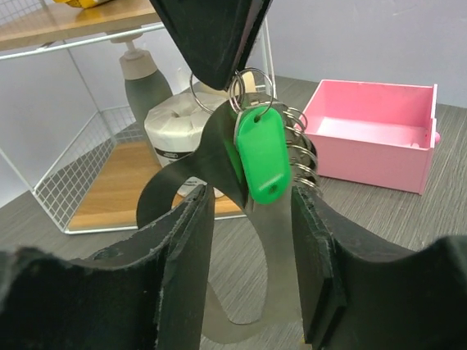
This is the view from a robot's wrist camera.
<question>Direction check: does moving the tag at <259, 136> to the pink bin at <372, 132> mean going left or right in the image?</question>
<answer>right</answer>
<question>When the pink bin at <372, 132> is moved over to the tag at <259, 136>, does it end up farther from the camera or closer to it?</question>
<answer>closer</answer>
